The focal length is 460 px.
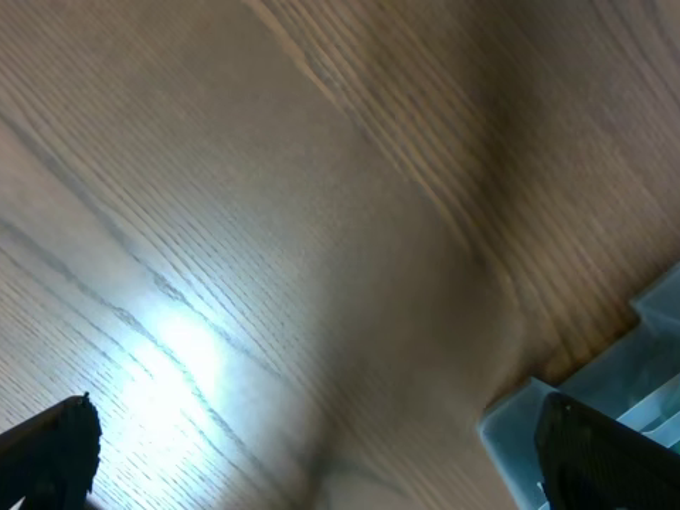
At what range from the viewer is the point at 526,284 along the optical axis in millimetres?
397

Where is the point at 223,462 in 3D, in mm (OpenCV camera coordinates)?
(-101, 180, 389)

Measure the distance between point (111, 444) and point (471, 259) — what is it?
0.34 metres

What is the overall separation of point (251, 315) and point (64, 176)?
180 mm

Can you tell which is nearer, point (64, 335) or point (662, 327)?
point (64, 335)

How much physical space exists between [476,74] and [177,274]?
0.28 meters

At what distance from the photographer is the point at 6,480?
0.213 ft

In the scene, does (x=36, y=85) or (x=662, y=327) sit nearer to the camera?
(x=36, y=85)

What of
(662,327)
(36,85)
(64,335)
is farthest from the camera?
(662,327)

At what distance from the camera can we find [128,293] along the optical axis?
14.04 inches

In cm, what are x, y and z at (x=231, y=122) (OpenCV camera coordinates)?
(-8.3, -10.1, 34.6)

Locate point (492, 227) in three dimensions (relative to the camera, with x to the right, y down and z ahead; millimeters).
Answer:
(123, -23, 385)

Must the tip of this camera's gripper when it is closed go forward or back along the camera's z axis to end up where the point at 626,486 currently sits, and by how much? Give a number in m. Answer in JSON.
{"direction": "back", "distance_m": 0.022}

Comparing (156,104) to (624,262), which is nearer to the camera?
(156,104)

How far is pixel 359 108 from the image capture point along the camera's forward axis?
35.6 centimetres

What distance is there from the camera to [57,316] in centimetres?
35.3

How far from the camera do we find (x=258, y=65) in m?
0.34

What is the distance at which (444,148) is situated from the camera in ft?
1.21

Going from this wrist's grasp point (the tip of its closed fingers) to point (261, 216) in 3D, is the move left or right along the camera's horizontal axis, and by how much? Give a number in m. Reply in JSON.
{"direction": "left", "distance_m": 0.055}

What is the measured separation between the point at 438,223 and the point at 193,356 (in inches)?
8.97

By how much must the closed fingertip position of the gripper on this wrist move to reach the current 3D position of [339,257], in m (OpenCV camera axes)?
(0.006, -0.032, 0.278)

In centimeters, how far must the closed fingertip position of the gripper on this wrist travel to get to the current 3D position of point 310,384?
30.3

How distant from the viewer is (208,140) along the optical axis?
346mm

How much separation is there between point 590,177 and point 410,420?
252 millimetres

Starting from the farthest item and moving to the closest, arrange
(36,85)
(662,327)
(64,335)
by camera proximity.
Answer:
(662,327) → (64,335) → (36,85)

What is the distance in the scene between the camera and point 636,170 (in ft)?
1.29

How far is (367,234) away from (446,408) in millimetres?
170
